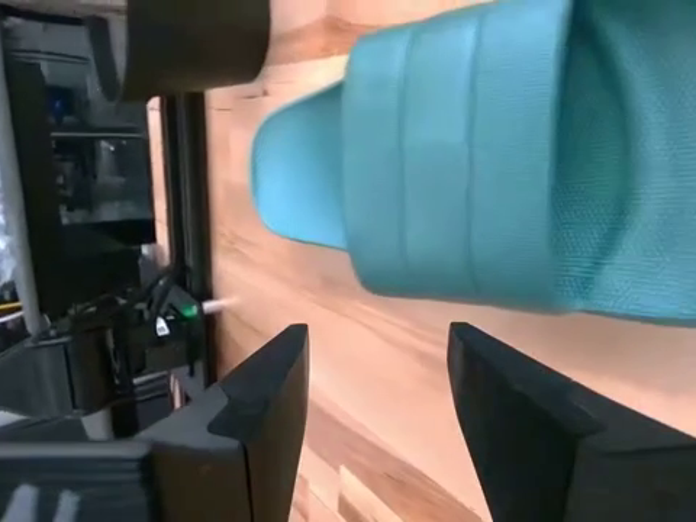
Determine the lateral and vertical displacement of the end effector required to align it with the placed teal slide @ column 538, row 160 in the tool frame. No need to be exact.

It's 4 cm right and 4 cm up in the gripper's frame.

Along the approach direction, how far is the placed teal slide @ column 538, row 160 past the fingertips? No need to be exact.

The placed teal slide @ column 538, row 160: 4 cm.

